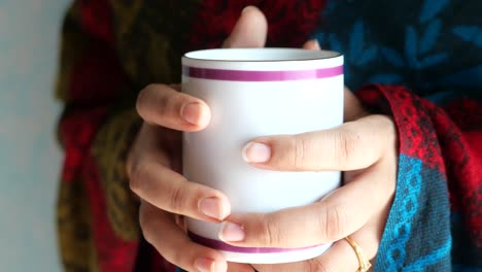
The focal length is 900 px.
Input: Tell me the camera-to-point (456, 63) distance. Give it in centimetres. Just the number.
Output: 55.8
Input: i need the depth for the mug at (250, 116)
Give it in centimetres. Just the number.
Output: 42.3
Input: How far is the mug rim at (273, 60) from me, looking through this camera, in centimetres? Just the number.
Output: 48.2
